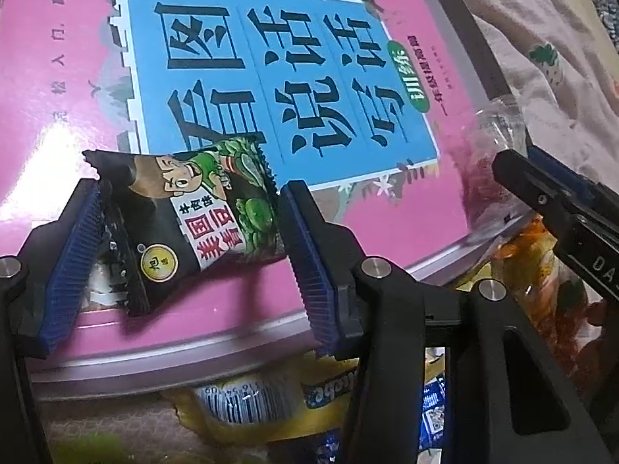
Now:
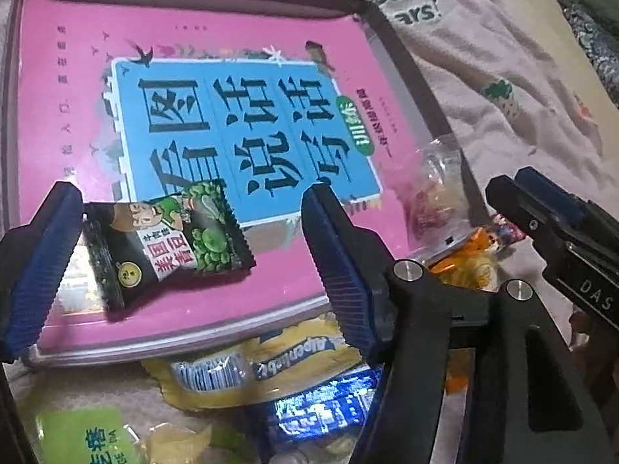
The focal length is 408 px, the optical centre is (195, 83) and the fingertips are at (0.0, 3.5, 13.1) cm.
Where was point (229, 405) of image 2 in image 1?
[269, 438]
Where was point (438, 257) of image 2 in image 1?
[501, 237]
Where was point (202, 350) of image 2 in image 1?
[238, 373]
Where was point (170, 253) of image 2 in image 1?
[215, 232]
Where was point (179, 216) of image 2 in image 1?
[219, 180]
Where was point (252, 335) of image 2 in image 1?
[301, 349]
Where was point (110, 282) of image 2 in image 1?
[128, 271]
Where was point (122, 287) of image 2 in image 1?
[148, 282]
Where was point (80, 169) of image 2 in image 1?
[74, 113]
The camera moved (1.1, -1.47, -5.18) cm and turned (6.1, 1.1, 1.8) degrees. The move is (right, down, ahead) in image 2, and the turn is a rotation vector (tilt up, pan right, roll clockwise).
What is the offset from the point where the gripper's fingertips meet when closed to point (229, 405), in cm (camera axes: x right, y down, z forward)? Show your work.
In image 1: (269, 438)
Lens distortion: too large to triangulate
Depth ≈ 12.9 cm
Right of the camera ≈ 1.4 cm
Down from the camera ≈ 13.2 cm
Offset = (right, down, depth) − fingertips = (1.4, 13.2, 12.9) − (0.0, 3.5, 13.1) = (1.4, 9.7, -0.2) cm
Would closing now pinch that exact spot? no
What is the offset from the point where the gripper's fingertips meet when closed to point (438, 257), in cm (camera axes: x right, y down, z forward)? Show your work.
In image 1: (501, 237)
Lens distortion: too large to triangulate
Depth ≈ 19.7 cm
Right of the camera ≈ 14.5 cm
Down from the camera ≈ 10.4 cm
Offset = (right, down, depth) − fingertips = (14.5, 10.4, 19.7) − (0.0, 3.5, 13.1) = (14.5, 6.9, 6.6) cm
Would closing now pinch that exact spot? no
